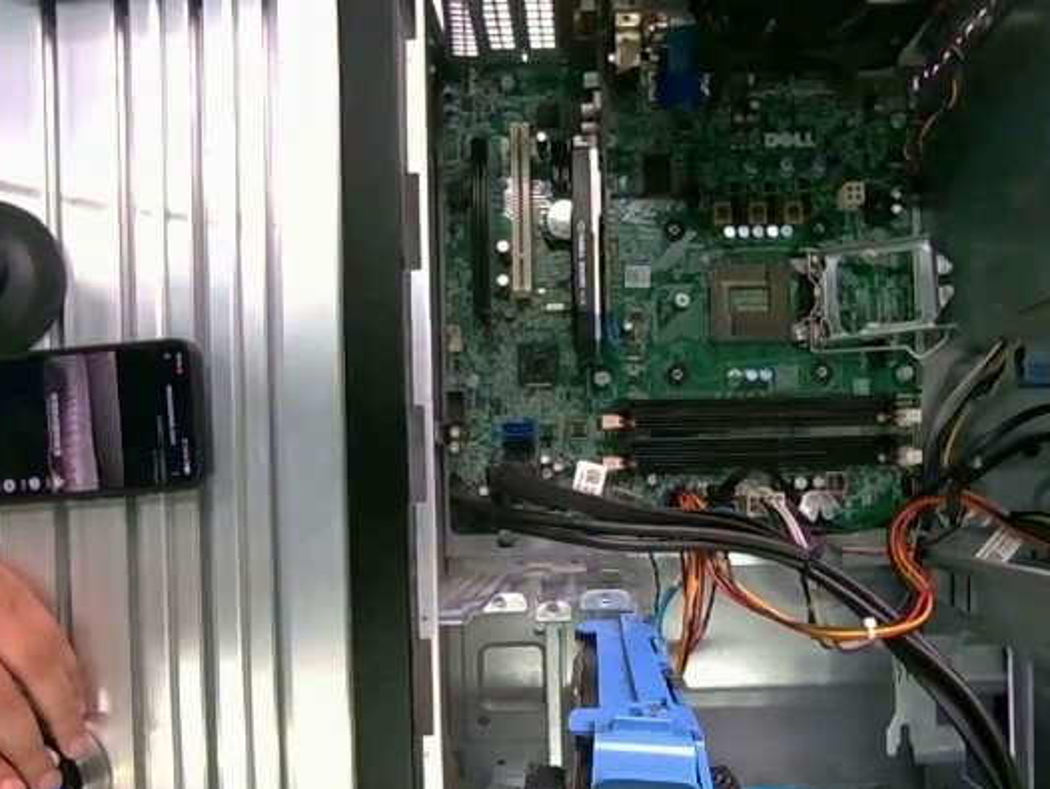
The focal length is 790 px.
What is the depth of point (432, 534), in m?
0.259
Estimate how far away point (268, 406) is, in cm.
42.4
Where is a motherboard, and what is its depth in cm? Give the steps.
Location: (695, 298)
Endpoints: (444, 278), (937, 278)
Apparent size = 937 - 444 = 493 px
Actual size ≈ 24.6 cm
Depth = focal length · actual size / apparent size = 790 · 24.6 / 493 = 39.4 cm
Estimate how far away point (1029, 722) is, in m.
0.311
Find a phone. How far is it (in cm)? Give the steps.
Location: (88, 420)
Endpoints: (68, 351), (79, 498)
Apparent size = √((79 - 68)² + (498 - 351)²) = 147 px
Actual size ≈ 7.8 cm
Depth = focal length · actual size / apparent size = 790 · 7.8 / 147 = 41.9 cm
